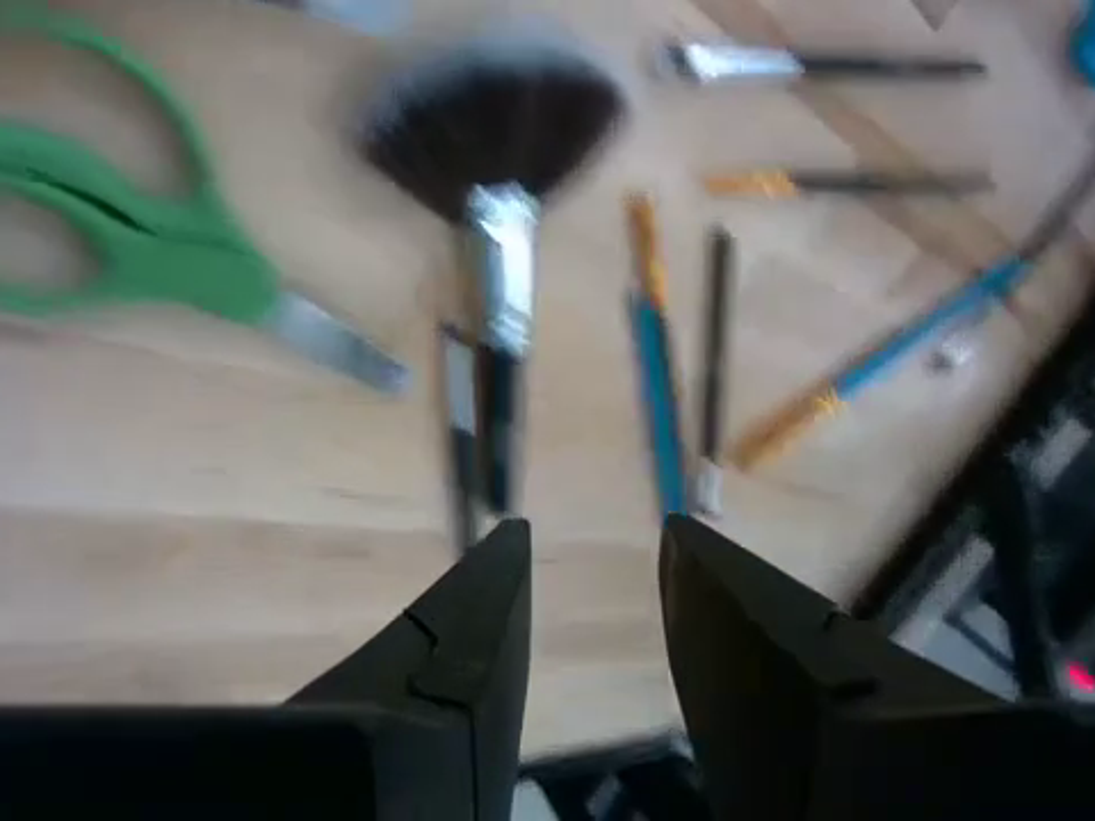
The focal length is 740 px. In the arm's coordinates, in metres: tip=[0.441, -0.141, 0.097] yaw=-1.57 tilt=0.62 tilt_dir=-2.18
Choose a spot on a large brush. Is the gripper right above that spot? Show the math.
Large brush: at (489, 122)
Where the gripper would land: (349, 256)
Error right in the picture ≈ 0.038 m
Error up in the picture ≈ 0.027 m
Picture right, in the arm's axes = (cos(yaw), sin(yaw)) = (cos(-1.57), sin(-1.57)) = (0.001, -1.000)
Picture up, in the arm's axes = (-sin(yaw), cos(yaw)) = (1.000, 0.001)
Move = error right × picture right + error up × picture up = 0.038 × (0.001, -1.000) + 0.027 × (1.000, 0.001) = (0.027, -0.038) m
New position = tip + move = (0.441, -0.141) + (0.027, -0.038) = (0.468, -0.179) m
Length of the move = √(0.027² + (-0.038)²) = 0.047 m
Lined up (within 0.02 m)? 0.047 ≥ 0.02, so no
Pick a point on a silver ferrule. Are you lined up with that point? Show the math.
Silver ferrule: at (500, 204)
Where the gripper would land: (349, 256)
Error right in the picture ≈ 0.039 m
Error up in the picture ≈ 0.007 m
Picture right, in the arm's axes = (cos(yaw), sin(yaw)) = (cos(-1.57), sin(-1.57)) = (0.001, -1.000)
Picture up, in the arm's axes = (-sin(yaw), cos(yaw)) = (1.000, 0.001)
Move = error right × picture right + error up × picture up = 0.039 × (0.001, -1.000) + 0.007 × (1.000, 0.001) = (0.007, -0.039) m
New position = tip + move = (0.441, -0.141) + (0.007, -0.039) = (0.448, -0.180) m
Length of the move = √(0.007² + (-0.039)²) = 0.040 m
Lined up (within 0.02 m)? 0.040 ≥ 0.02, so no
